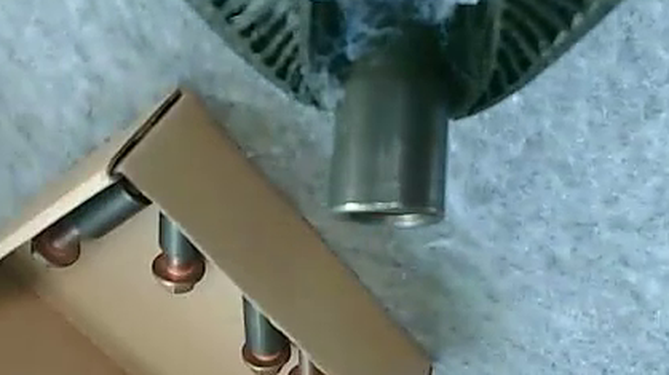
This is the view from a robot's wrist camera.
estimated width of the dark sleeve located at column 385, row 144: 0.017 m
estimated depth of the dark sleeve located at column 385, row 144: 0.103 m
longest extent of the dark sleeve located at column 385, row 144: 0.029 m
